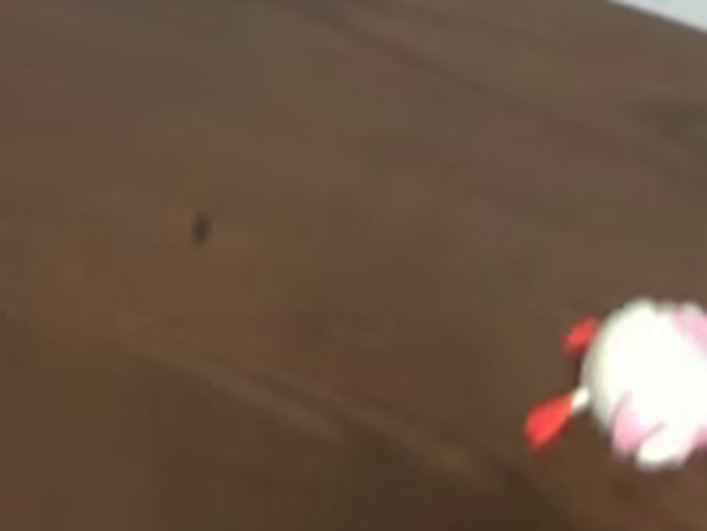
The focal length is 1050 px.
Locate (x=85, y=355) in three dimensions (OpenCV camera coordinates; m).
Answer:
(-0.089, 0.031, 0.399)

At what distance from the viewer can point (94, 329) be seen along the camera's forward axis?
0.408 metres

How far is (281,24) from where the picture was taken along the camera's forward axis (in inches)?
21.78

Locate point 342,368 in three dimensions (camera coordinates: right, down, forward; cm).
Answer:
(-0.2, 3.8, 39.9)

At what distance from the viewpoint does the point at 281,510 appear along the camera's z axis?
356mm

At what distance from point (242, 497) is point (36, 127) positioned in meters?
0.206

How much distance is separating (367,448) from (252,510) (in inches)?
1.72

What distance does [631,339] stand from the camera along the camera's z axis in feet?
1.170

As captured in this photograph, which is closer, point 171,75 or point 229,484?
point 229,484

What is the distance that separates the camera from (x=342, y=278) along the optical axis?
0.431m

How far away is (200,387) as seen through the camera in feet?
1.281

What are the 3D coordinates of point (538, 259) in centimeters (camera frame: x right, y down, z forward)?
(7.9, -0.3, 44.5)

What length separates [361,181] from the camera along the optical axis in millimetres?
473

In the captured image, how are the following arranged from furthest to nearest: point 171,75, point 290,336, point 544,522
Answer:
point 171,75 > point 290,336 > point 544,522

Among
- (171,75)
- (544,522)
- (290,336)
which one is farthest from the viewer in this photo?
(171,75)

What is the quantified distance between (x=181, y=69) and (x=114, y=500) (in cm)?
23.1

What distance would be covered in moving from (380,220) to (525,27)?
181 millimetres

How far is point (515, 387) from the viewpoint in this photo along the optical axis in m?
0.394

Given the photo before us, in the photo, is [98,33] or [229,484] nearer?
[229,484]

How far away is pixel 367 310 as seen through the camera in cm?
41.9

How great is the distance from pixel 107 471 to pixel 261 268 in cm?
10.2

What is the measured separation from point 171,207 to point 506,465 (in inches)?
6.97

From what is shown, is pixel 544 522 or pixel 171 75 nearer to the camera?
pixel 544 522
